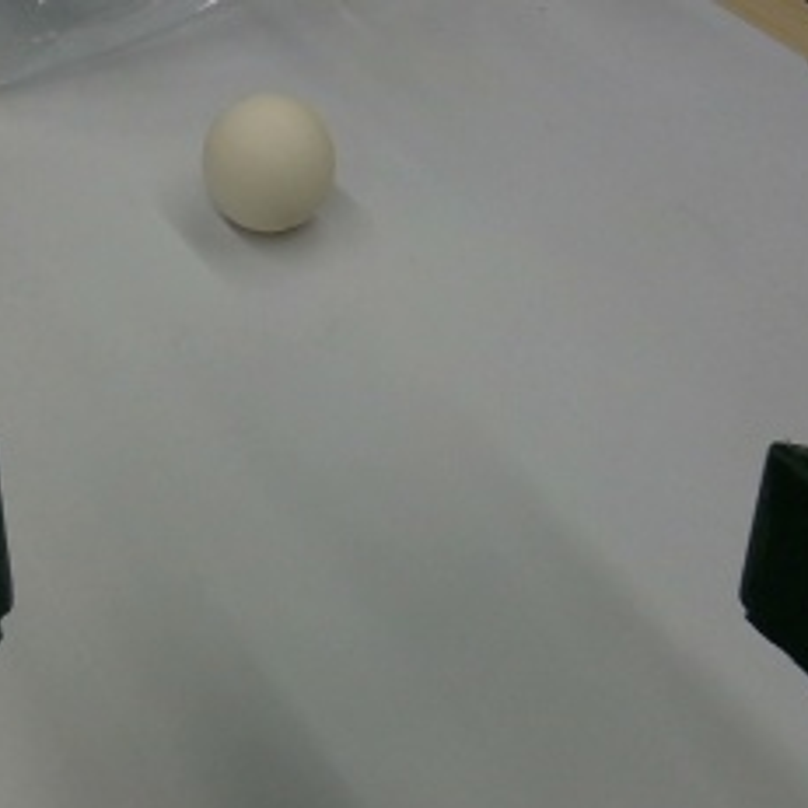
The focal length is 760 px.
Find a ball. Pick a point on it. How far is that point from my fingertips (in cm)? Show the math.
Where the fingertips would meet: at (370, 463), depth ≈ 11.2 cm
Ball: at (267, 162), depth ≈ 21.3 cm
Ahead = object depth - fingertip depth = 21.3 - 11.2 = 10.1 cm
Right of the fingertips ≈ -2.1 cm
Down from the fingertips ≈ -7.8 cm
Distance = sqrt(ahead^2 + right^2 + down^2) = sqrt(10.1^2 + (-2.1)^2 + (-7.8)^2) = 12.9 cm
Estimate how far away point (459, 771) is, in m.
0.16
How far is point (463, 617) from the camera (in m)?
0.18
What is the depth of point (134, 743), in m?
0.15
